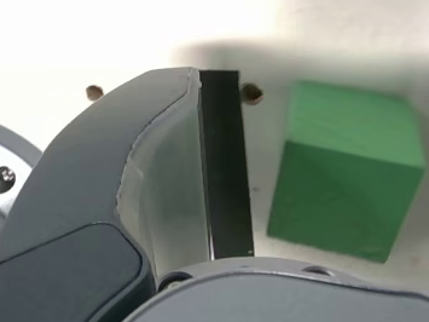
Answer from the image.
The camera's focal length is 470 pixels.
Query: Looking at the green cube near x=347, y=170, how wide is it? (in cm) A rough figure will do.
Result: 4 centimeters
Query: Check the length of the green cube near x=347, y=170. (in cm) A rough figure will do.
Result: 6 centimeters
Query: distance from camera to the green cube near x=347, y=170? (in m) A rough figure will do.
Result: 0.14 meters
